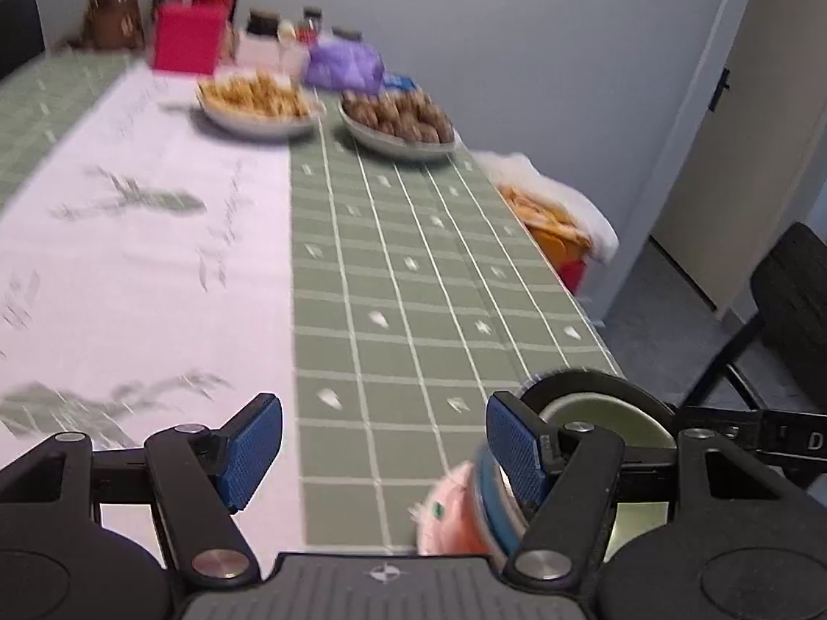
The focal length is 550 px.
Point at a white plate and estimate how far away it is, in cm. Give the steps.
Position in the image: (371, 139)
Edges: (345, 123), (452, 153)
Apparent span = √((452 − 345)² + (153 − 123)²) = 111 px
Real span ≈ 15.7 cm
Depth = focal length × real span / apparent span = 550 × 15.7 / 111 = 77.8 cm
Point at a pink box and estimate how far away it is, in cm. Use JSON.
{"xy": [190, 32], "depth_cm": 84.2}
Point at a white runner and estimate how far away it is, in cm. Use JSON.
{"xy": [121, 304], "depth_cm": 39.2}
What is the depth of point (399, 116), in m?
0.77
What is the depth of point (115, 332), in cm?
36.7
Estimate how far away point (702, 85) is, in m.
1.33
